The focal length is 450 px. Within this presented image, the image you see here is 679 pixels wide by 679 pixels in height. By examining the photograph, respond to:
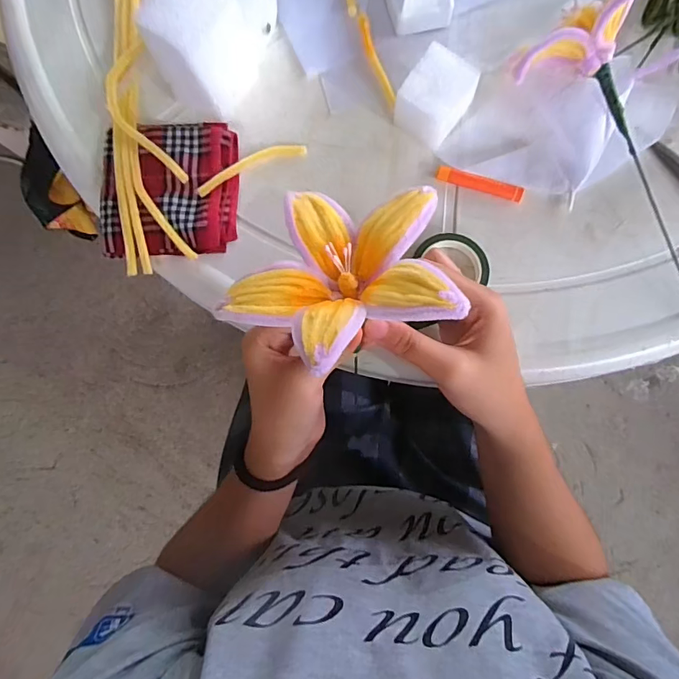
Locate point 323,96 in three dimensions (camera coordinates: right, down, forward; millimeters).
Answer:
(-13, -207, 382)

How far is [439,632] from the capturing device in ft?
0.88

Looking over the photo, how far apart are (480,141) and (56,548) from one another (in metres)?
1.25

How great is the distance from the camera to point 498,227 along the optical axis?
0.36m

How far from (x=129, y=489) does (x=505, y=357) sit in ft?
3.46

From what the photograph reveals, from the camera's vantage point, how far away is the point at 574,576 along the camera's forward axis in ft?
1.17

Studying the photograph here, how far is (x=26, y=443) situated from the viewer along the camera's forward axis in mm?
1099

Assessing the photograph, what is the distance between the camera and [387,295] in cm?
21.8

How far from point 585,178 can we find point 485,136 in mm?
84

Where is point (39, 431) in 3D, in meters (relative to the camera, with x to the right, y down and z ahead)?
(-0.736, 0.225, 1.104)

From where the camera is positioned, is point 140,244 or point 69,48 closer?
point 140,244

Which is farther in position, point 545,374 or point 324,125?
point 324,125

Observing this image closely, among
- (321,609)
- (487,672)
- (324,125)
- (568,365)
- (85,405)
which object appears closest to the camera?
(487,672)

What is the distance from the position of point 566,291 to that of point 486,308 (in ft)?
0.39

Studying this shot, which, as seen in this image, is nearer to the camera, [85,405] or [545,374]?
[545,374]

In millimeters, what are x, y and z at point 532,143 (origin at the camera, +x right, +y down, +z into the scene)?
(155, -157, 360)

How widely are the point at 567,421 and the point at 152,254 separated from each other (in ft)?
3.24

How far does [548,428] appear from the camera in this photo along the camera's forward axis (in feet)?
3.39

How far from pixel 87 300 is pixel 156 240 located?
0.92 meters

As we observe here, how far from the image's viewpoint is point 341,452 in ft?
1.75

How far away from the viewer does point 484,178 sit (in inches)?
14.02

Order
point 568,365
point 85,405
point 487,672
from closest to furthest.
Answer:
point 487,672 → point 568,365 → point 85,405

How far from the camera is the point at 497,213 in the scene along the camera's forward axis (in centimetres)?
36.3
